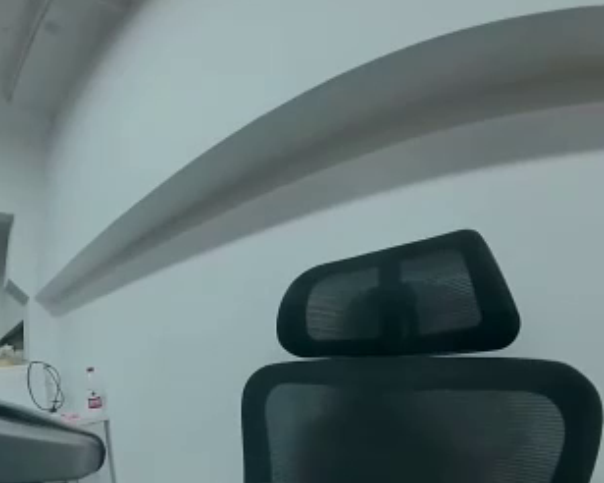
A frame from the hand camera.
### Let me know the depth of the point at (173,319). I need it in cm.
78.7

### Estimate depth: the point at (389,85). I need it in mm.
504

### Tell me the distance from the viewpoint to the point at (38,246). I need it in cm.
150.2

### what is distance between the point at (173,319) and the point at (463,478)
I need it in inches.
30.9

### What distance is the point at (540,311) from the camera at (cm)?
36.9

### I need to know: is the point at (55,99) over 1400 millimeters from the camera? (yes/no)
yes

